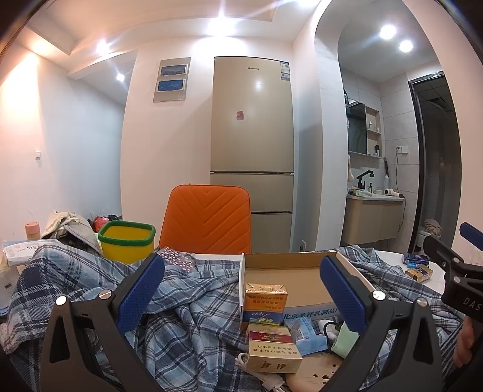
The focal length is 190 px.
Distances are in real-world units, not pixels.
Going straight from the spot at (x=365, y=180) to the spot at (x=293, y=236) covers 1.000 m.
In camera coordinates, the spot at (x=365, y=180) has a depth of 1.644 m.
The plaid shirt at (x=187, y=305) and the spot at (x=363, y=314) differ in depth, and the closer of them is the spot at (x=363, y=314).
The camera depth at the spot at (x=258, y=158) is 1.075 m.
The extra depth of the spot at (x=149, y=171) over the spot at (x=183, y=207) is 0.785 m.
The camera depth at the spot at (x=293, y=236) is 1.726 m.
